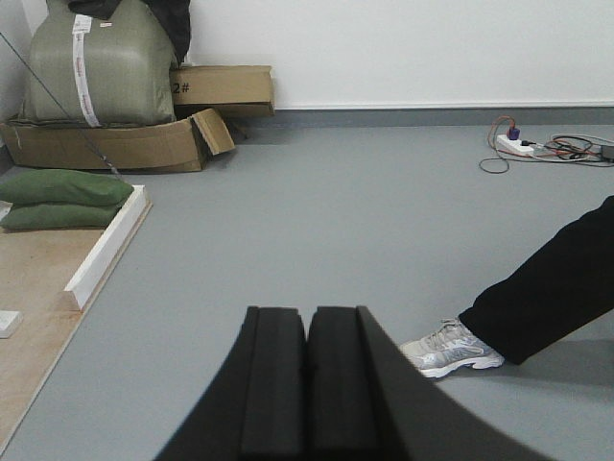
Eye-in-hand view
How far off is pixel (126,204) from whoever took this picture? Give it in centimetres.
180.6 cm
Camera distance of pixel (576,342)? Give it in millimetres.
1301 mm
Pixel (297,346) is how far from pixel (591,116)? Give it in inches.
117.0 in
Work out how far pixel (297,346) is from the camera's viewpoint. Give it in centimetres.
11.0 cm
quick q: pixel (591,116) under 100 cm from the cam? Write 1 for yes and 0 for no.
0
